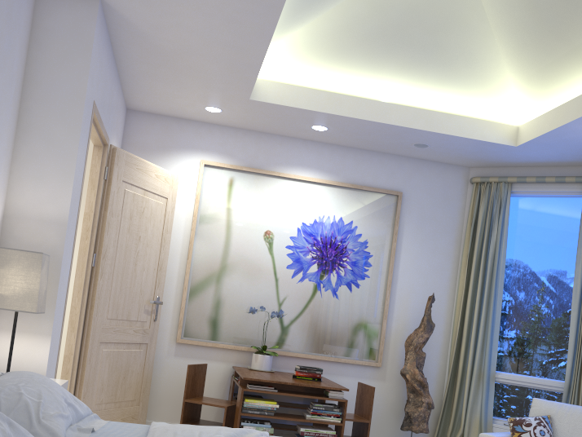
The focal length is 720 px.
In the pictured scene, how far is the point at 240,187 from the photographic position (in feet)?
19.2

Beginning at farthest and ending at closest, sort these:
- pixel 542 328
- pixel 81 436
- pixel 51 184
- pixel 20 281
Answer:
pixel 542 328 > pixel 51 184 > pixel 20 281 > pixel 81 436

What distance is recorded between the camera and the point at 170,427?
108 inches

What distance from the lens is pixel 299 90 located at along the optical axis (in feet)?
16.9

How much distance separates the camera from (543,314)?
5690 mm

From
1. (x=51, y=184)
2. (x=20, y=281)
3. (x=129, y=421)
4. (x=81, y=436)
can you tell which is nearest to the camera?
(x=81, y=436)

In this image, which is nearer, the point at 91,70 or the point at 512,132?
the point at 91,70

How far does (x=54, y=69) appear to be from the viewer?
365 centimetres

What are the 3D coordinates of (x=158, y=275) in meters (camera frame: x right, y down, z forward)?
(-1.00, 0.43, 5.44)

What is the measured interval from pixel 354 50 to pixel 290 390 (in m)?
2.40

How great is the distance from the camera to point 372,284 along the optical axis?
5.93m

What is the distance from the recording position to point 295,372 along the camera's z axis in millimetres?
5262

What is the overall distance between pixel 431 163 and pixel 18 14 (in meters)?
3.71

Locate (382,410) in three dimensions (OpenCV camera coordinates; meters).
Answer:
(0.76, 1.58, 5.84)

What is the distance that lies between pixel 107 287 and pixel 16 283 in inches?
65.8

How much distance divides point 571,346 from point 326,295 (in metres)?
1.93

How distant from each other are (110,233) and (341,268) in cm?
196

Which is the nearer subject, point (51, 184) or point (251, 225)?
point (51, 184)

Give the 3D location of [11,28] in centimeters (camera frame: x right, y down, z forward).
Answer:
(-123, -83, 329)

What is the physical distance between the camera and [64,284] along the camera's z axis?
3714 mm

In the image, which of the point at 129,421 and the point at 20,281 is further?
the point at 129,421

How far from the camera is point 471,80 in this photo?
17.2ft

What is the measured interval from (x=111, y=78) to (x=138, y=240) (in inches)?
46.4
